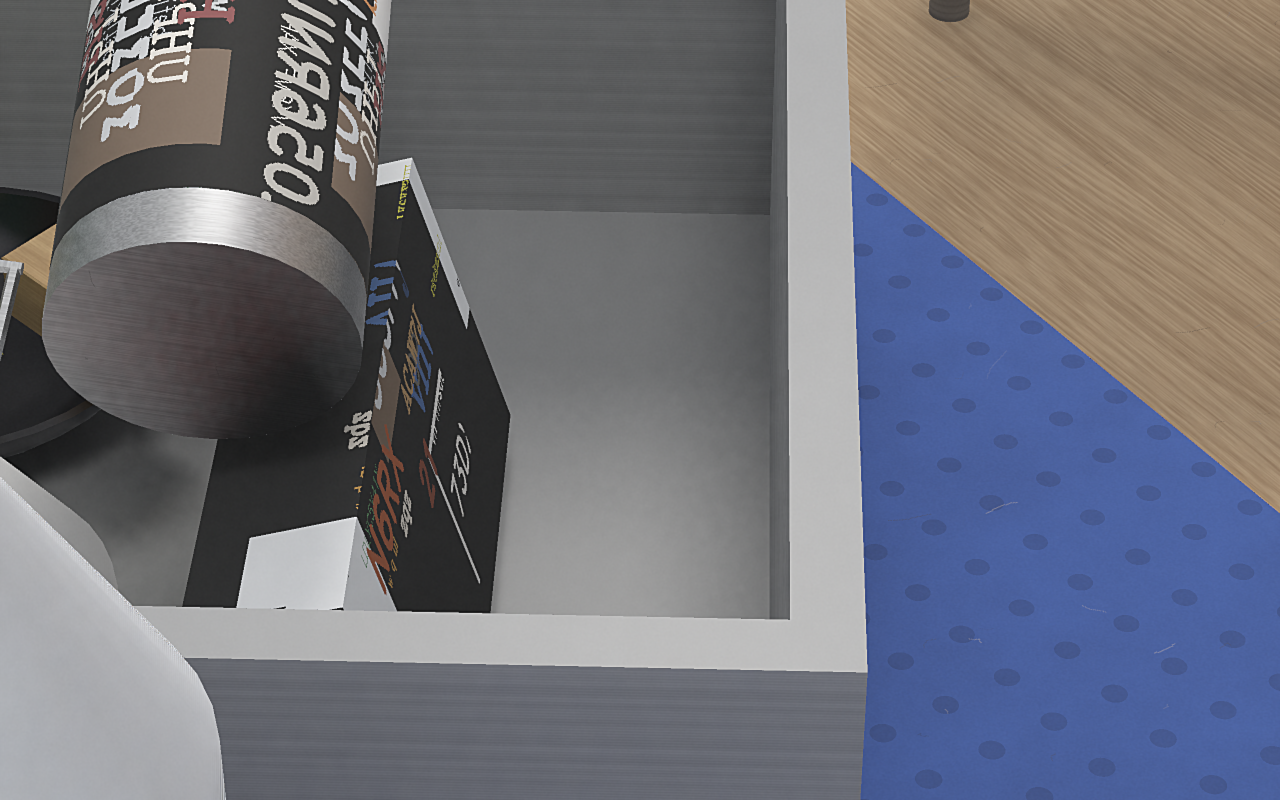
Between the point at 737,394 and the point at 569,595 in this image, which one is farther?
the point at 737,394

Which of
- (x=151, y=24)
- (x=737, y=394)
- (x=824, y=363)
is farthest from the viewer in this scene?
(x=737, y=394)

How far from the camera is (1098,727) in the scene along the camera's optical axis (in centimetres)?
83.3

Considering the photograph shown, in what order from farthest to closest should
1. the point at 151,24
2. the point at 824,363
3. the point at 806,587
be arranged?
the point at 151,24 → the point at 824,363 → the point at 806,587

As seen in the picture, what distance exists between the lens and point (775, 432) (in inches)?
32.29

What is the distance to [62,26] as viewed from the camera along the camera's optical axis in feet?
3.190

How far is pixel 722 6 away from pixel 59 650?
20.93 inches

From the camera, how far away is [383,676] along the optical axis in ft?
1.974

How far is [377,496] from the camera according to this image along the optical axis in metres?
0.766

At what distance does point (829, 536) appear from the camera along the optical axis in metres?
0.627

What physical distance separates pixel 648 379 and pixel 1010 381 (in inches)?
4.04

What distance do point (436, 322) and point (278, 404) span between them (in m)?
0.109

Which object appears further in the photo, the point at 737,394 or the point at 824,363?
the point at 737,394

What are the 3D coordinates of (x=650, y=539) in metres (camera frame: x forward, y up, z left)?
(0.885, -0.037, -0.003)

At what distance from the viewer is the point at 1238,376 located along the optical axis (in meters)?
1.977

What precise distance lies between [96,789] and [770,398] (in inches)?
18.58

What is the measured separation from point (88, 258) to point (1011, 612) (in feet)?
0.913

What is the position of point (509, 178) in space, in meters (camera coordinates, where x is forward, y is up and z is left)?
(1.000, 0.066, 0.039)

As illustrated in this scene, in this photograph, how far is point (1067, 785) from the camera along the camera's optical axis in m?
0.816

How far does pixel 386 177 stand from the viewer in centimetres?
85.6

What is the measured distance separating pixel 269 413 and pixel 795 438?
152mm

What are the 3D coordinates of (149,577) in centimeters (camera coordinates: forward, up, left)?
(87.3, -4.6, 12.8)

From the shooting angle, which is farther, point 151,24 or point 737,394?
point 737,394
